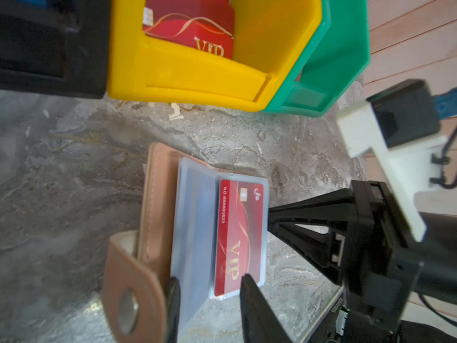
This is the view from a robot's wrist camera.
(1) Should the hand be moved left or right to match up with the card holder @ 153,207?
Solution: left
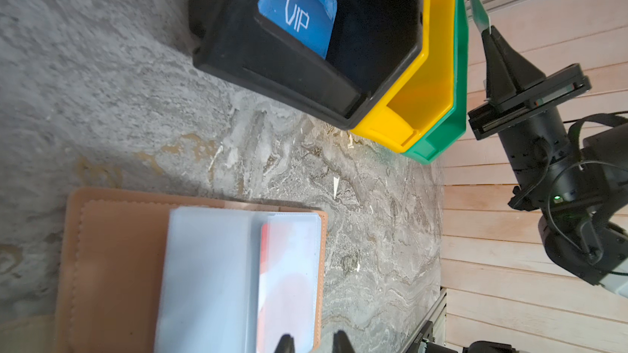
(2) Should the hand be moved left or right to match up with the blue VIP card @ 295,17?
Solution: left
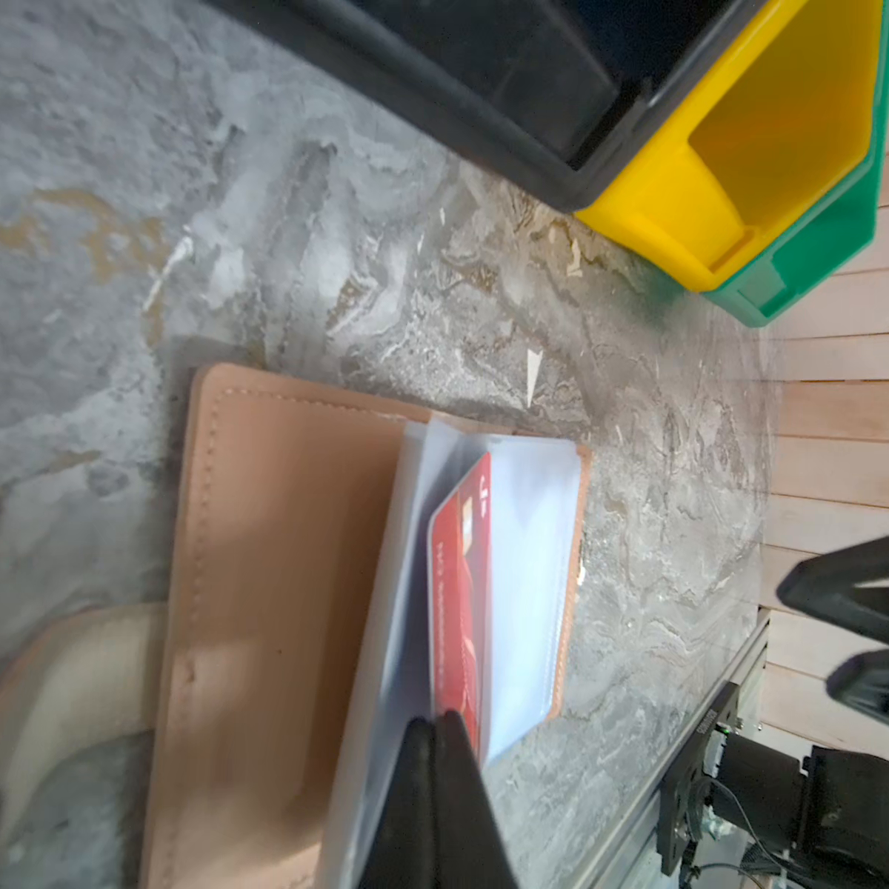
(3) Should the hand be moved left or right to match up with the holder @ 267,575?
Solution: left
